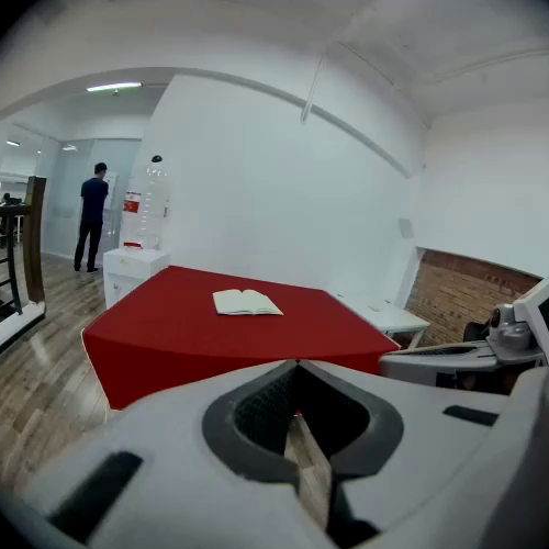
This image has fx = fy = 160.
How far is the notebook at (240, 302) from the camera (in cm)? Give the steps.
True size ≈ 28.1 cm
Opposite edges: (213, 302), (272, 302)
Size in pixels = 272 − 213 = 59 px
Depth = focal length × true size / size in pixels = 160 × 28.1 / 59 = 76.2 cm
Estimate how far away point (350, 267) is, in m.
1.465
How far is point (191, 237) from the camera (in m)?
0.965
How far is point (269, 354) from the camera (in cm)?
48.6
